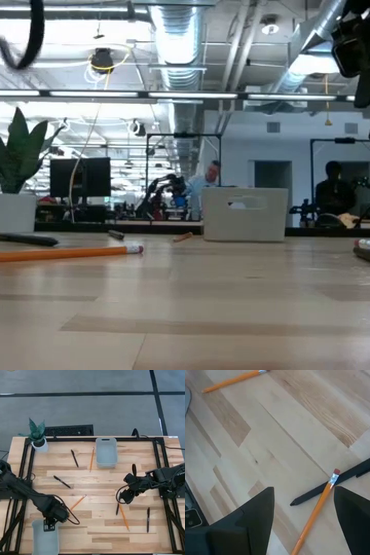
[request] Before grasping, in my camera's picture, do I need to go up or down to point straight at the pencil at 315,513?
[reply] down
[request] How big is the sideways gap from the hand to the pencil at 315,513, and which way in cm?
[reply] right: 2.6cm
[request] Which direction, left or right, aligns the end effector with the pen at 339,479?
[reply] right
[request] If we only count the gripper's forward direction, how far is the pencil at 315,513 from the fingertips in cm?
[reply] ~9.2cm
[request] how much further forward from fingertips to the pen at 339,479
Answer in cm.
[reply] ~9.4cm
